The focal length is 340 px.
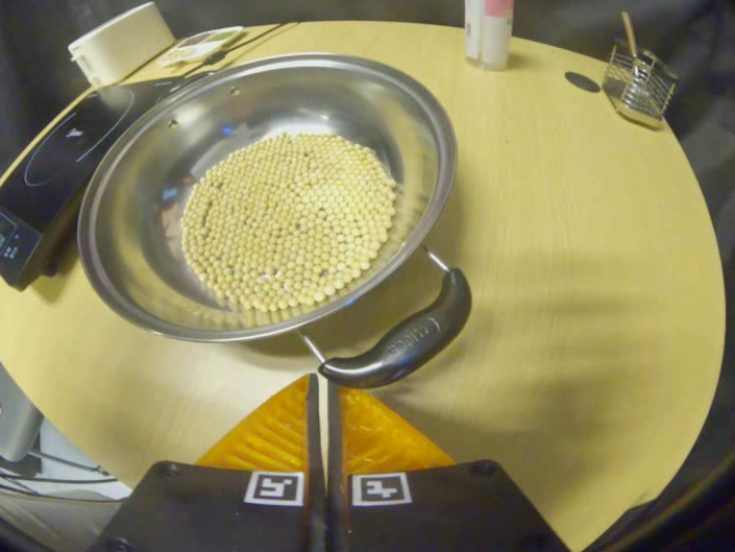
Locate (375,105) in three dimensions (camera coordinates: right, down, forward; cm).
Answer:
(1.1, -15.3, 23.7)

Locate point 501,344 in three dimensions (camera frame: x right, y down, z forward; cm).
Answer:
(9.0, 5.3, 20.8)

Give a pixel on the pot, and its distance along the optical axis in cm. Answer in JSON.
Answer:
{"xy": [268, 195], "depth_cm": 24.9}

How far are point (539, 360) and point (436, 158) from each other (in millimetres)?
164

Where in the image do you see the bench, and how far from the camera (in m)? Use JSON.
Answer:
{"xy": [572, 258], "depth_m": 0.231}

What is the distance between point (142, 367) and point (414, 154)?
26.4cm

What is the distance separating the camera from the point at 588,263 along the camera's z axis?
0.748ft

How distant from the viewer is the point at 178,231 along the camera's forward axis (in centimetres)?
23.4

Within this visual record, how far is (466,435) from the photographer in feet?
0.598

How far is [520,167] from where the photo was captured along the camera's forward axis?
274 mm

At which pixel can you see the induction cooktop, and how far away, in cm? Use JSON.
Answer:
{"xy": [56, 159], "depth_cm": 23.4}

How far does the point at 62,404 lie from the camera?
0.177 m

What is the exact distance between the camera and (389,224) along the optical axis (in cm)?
22.8

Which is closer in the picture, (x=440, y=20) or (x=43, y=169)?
(x=43, y=169)

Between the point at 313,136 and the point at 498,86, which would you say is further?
the point at 498,86

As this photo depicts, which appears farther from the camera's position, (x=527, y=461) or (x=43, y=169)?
(x=43, y=169)

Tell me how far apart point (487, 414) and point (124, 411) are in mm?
251

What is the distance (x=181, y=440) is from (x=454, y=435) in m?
0.176

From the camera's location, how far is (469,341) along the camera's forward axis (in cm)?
21.1

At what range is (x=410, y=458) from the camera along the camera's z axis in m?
0.089
